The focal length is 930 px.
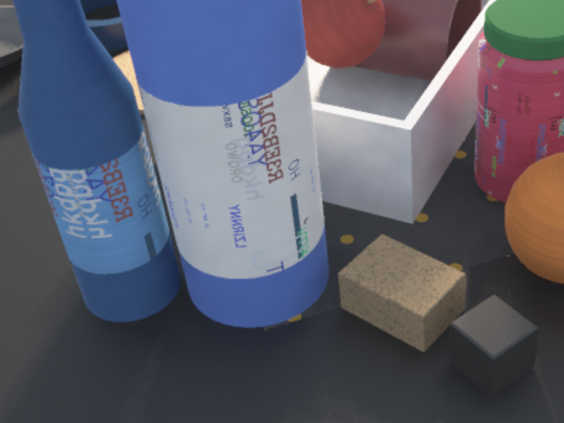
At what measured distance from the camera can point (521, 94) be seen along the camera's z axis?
1.775ft

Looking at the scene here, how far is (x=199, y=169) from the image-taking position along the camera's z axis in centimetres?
47.5

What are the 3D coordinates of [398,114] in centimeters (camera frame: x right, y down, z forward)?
(8.7, -7.3, 69.3)

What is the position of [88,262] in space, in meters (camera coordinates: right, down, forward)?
(-0.109, 0.029, 0.534)

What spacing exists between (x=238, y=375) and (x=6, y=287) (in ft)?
0.567

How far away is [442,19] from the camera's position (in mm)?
661

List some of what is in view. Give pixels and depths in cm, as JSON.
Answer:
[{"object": "bottle", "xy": [87, 137], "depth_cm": 47.7}, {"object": "jar", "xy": [530, 84], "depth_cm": 53.5}]

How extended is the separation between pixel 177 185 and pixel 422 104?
0.563 ft

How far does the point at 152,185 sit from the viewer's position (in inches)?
20.71

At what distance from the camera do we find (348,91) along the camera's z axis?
2.373 feet

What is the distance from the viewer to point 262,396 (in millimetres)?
506

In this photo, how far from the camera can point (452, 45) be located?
0.737 metres

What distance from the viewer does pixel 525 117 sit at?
0.550 metres
